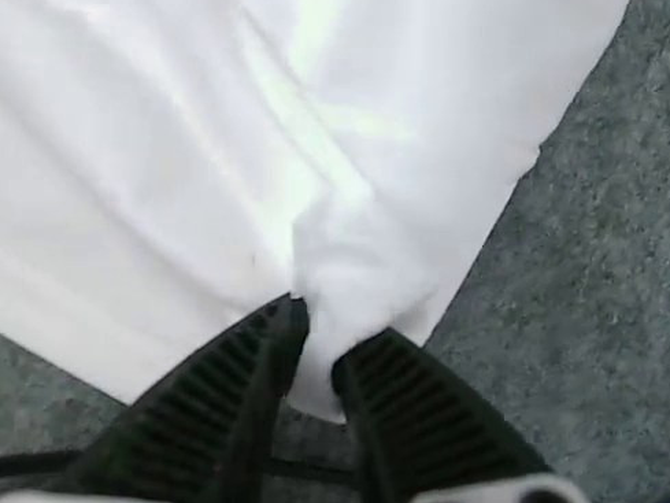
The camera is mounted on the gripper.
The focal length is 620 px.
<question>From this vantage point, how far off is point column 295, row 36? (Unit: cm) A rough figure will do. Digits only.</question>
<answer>14</answer>
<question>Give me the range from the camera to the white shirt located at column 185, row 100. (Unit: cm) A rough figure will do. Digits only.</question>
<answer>13</answer>
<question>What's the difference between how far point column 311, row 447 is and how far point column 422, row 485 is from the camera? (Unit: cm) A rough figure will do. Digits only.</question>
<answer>8</answer>
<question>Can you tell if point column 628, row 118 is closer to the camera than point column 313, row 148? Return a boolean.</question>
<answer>false</answer>
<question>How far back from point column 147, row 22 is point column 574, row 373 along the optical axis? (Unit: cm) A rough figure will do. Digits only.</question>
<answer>6</answer>
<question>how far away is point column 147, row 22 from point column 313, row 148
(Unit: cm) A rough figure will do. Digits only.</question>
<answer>4</answer>
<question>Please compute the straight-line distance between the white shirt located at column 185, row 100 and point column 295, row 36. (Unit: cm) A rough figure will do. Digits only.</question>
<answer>3</answer>
